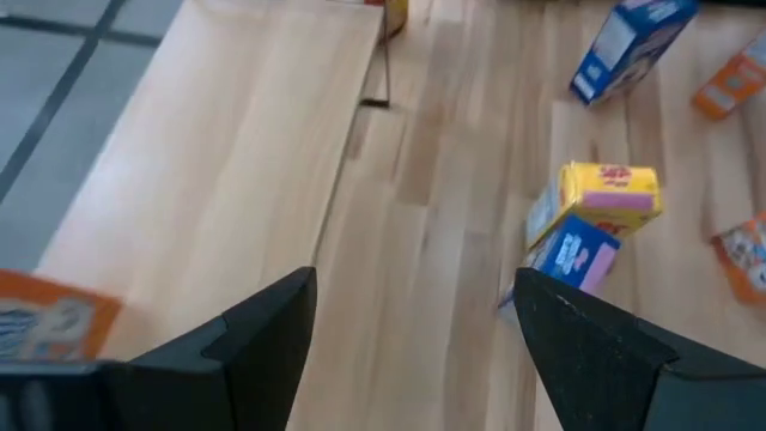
After a vertical flip (top swapped with bottom), which half of the image would the yellow box at x=607, y=193 be in, right or left?
right
Mirror this picture across its vertical midline: is the yellow box at x=607, y=193 now left or right of centre?
left
